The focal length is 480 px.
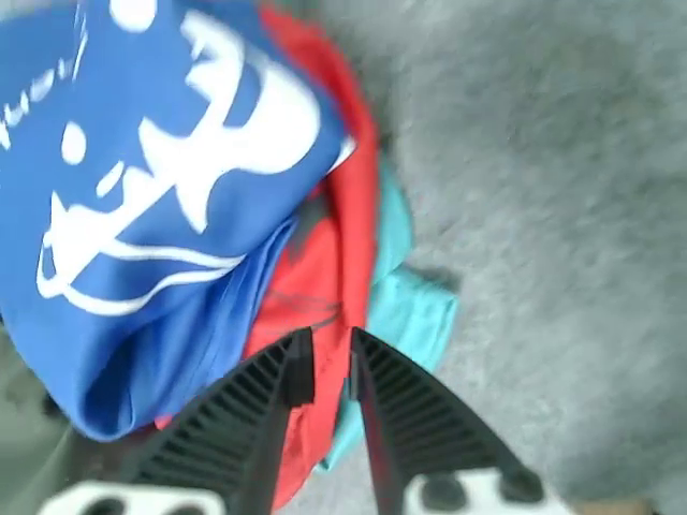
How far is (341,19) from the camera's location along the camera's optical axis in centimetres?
23.4

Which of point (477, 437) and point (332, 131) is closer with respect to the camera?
point (477, 437)

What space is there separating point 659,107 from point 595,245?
0.219 feet

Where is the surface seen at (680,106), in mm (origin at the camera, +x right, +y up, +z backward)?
(151, 68, -216)

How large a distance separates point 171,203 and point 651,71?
0.213 meters

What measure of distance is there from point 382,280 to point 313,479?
0.125 meters

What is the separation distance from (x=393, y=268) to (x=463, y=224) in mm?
41

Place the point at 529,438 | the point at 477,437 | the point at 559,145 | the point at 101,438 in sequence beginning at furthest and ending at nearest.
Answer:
the point at 529,438
the point at 559,145
the point at 101,438
the point at 477,437

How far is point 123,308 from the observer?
0.157 m

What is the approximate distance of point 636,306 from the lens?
0.763 feet

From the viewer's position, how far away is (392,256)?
0.237 meters

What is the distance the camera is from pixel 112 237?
0.146 m

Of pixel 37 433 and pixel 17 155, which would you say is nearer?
pixel 17 155

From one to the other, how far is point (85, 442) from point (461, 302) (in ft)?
0.632

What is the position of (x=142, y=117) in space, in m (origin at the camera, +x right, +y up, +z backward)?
(-0.058, 0.041, -0.142)

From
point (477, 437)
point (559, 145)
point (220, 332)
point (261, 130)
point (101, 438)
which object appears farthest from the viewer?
point (559, 145)

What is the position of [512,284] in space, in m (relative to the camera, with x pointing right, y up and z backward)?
(0.085, -0.013, -0.241)

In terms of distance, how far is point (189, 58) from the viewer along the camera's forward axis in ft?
0.464

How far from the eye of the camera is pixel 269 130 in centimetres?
15.4

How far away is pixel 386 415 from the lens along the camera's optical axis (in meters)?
0.095

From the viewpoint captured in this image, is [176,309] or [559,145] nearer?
[176,309]

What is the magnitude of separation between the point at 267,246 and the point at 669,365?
20.2 cm

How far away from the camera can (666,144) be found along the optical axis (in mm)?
220
